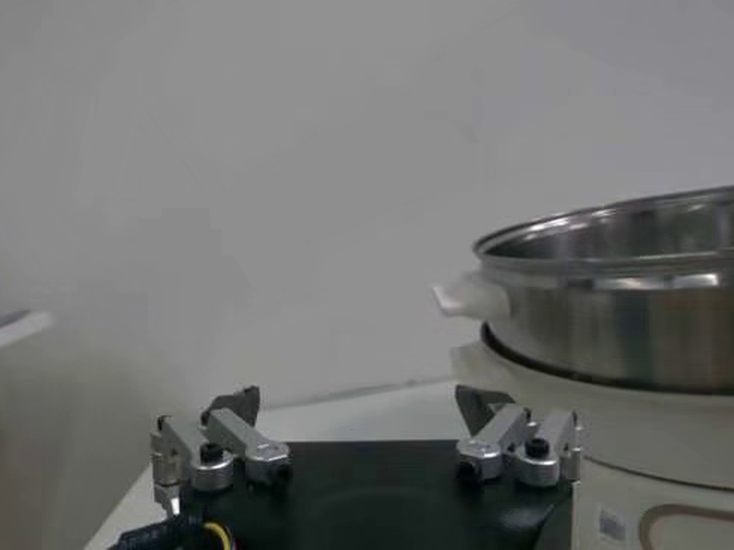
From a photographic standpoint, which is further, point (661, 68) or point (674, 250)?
point (661, 68)

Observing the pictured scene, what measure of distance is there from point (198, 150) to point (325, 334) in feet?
1.013

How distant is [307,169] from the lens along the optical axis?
660 millimetres

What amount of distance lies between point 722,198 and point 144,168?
2.181 feet

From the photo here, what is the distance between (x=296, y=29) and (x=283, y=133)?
133 millimetres

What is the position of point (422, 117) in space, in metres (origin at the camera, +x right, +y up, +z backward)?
(0.071, 0.205, -0.649)

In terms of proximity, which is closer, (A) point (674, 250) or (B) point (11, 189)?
(A) point (674, 250)

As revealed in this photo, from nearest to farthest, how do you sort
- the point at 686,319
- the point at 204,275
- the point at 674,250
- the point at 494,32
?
1. the point at 686,319
2. the point at 674,250
3. the point at 494,32
4. the point at 204,275

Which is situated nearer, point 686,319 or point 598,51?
point 686,319

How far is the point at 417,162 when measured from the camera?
2.160 feet

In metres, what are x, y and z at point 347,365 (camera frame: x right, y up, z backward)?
(-0.029, -0.130, -0.704)

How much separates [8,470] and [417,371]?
0.664 metres

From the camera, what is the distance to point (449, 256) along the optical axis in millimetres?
679

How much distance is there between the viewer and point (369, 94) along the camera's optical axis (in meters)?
0.645

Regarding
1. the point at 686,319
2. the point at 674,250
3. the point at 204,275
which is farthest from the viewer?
the point at 204,275

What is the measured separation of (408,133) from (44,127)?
505 mm

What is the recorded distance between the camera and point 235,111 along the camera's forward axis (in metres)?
0.649

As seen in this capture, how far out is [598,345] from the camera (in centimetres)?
28.6

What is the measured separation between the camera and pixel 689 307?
0.252 metres

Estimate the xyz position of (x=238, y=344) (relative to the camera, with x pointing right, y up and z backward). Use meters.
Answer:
(-0.187, -0.101, -0.700)

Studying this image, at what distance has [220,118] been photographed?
651 millimetres

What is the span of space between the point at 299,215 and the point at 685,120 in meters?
0.511

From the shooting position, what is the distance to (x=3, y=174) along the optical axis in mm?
663
